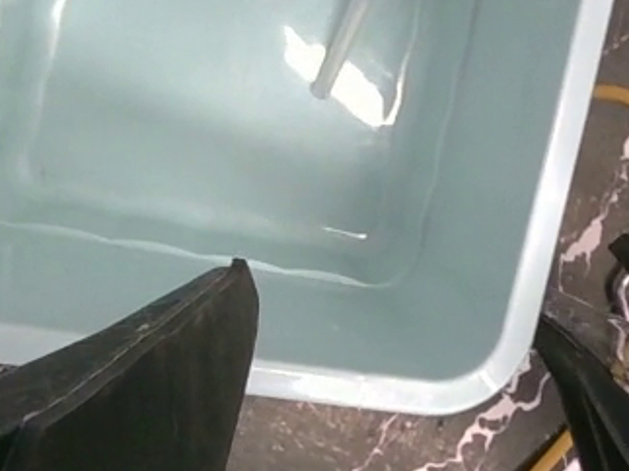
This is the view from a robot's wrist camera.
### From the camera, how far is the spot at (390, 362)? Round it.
27 cm

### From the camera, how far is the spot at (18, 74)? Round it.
37 cm

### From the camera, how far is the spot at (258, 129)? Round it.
39 cm

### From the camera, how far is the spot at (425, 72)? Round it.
38 cm

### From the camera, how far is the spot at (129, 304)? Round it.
28 cm

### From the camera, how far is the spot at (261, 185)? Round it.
39 cm

